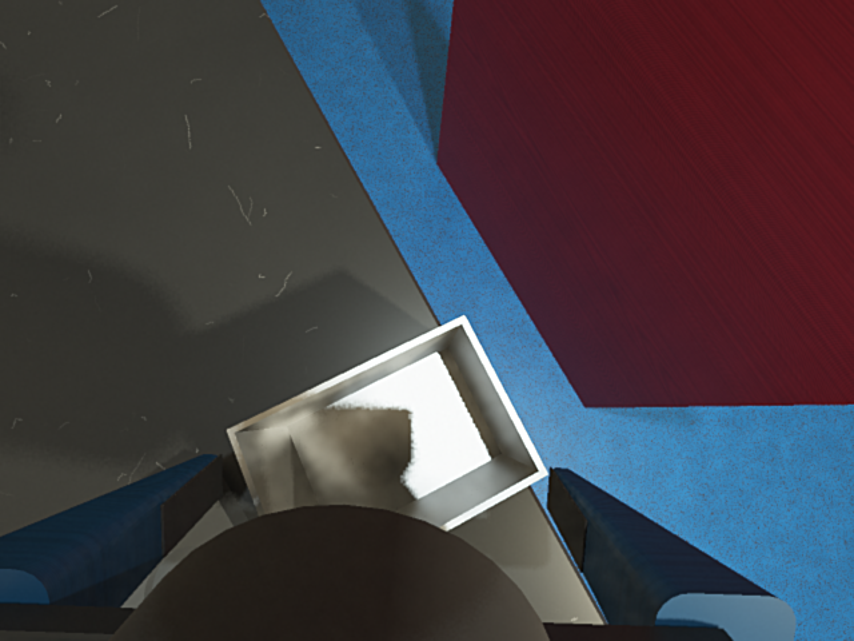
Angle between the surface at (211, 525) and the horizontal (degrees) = 0 deg
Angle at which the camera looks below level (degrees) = 77 deg
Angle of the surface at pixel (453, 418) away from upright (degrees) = 90 deg
